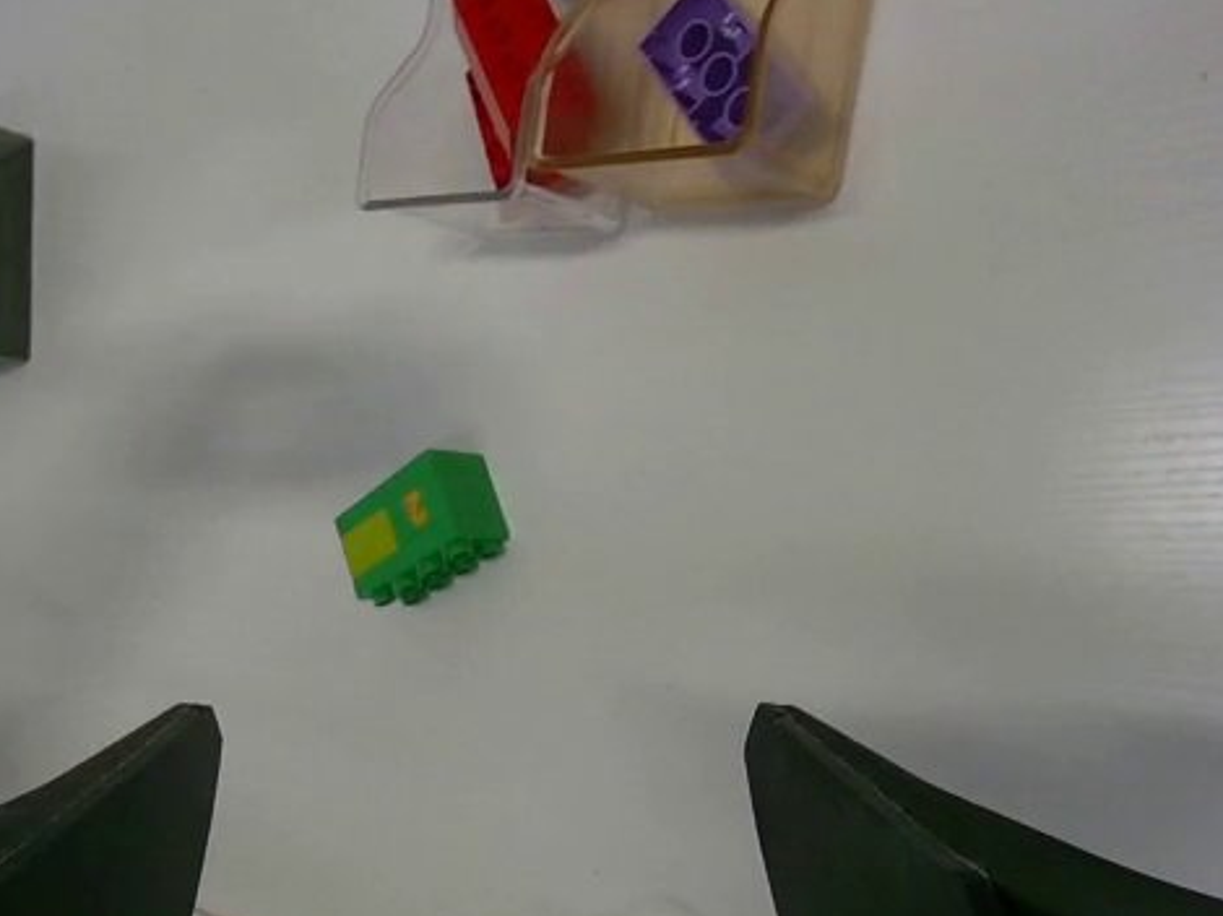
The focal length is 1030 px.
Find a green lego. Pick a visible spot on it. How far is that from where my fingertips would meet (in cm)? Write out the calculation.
Where the fingertips would meet: pixel (478, 737), depth ~ 14.9 cm
Green lego: pixel (430, 524), depth ~ 40.0 cm
Forward = object depth - fingertip depth = 40.0 - 14.9 = 25.1 cm
Right of the fingertips ~ -2.3 cm
Down from the fingertips ~ -4.6 cm
Straight-line distance = sqrt(forward**2 + right**2 + down**2) = sqrt(25.1**2 + (-2.3)**2 + (-4.6)**2) = 25.6 cm
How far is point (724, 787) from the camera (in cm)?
35.0
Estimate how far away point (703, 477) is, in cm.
35.4
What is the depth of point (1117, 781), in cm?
27.1
